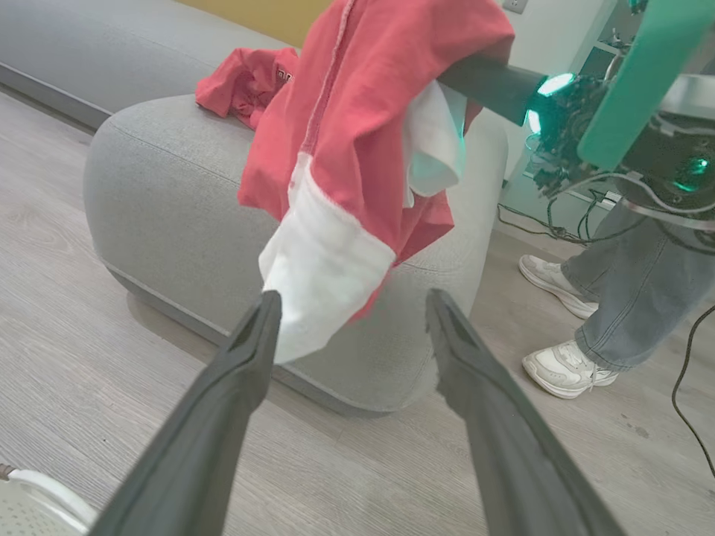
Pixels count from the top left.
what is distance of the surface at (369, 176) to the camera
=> 18.9 centimeters
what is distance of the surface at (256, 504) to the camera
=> 48.6 centimeters
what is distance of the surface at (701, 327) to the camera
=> 127.1 centimeters
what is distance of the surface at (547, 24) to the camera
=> 140.1 centimeters
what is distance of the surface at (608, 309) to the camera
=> 75.0 centimeters
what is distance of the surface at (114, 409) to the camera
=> 52.7 centimeters
